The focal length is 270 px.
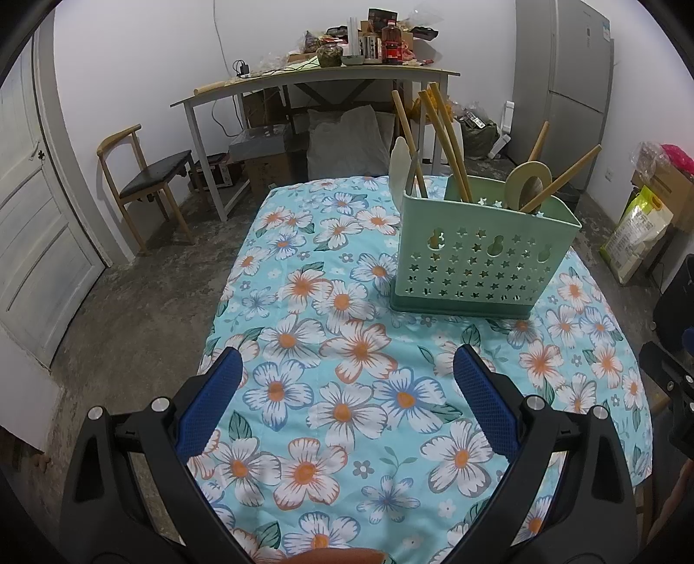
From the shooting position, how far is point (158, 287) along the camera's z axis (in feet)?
3.323

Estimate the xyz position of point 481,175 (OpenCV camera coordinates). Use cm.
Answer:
(91.2, -69.2, 158.0)

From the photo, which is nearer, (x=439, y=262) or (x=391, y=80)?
(x=439, y=262)

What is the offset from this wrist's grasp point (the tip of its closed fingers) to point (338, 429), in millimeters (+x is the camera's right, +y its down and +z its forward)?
(-9, 98, 73)

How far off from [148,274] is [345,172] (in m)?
1.221

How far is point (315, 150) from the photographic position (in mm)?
1296

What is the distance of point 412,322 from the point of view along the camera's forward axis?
0.917 feet

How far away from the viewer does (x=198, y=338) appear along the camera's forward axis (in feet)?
2.748

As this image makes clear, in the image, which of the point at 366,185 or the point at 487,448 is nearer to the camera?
the point at 487,448

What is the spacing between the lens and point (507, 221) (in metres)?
0.195

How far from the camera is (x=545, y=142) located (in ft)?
4.279

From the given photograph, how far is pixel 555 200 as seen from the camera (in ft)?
0.705

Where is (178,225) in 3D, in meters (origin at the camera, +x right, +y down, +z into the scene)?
(-1.025, -0.304, 1.353)

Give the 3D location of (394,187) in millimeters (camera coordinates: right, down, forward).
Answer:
(37, -72, 206)

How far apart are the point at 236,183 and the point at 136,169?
2.385ft

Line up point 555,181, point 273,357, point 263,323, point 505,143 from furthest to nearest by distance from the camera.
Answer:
point 505,143
point 263,323
point 273,357
point 555,181

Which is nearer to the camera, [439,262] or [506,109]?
[439,262]

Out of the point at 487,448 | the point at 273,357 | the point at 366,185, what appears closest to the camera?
the point at 487,448

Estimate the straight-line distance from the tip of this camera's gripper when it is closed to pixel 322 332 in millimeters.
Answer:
143

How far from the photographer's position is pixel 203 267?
1.089 metres

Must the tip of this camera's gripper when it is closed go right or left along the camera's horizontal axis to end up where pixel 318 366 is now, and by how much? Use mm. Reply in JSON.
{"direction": "left", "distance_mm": 29}

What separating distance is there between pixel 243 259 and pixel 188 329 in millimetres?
701

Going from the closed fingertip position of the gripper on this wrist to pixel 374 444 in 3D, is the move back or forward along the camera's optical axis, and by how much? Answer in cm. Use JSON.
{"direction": "forward", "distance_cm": 6.2}

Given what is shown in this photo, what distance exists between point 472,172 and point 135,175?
2.138 meters

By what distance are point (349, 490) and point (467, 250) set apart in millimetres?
232

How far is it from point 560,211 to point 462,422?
0.235m

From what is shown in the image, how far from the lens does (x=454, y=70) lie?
1529mm
